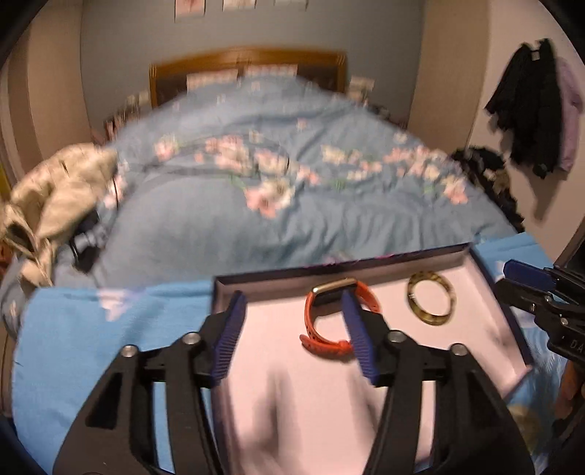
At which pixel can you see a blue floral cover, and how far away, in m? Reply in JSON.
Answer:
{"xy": [293, 175], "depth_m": 0.553}

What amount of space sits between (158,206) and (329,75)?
6.464ft

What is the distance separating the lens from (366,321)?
0.291 feet

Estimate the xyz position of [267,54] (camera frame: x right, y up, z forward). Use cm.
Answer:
(-22.8, 156.3, 145.9)

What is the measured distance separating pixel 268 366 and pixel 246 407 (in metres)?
0.039

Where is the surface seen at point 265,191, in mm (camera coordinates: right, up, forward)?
(-56, 92, 453)

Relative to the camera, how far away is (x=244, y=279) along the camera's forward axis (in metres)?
0.182

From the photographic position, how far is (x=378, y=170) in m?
0.610

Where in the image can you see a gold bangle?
(431, 298)

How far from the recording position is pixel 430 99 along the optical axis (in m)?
1.630

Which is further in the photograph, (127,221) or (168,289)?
(127,221)

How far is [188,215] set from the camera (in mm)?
350

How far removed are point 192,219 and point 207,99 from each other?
1346 mm

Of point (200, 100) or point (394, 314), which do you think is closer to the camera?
point (394, 314)

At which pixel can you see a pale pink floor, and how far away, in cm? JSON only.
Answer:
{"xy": [293, 365], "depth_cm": 15.2}

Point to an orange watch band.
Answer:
(329, 322)

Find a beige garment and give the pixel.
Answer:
(55, 197)

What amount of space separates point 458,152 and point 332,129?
109.5 centimetres

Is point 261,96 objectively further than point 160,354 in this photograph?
Yes

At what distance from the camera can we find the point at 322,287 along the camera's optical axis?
17.7 cm

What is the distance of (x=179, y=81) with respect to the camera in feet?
4.774

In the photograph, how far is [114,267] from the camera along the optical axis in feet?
0.894
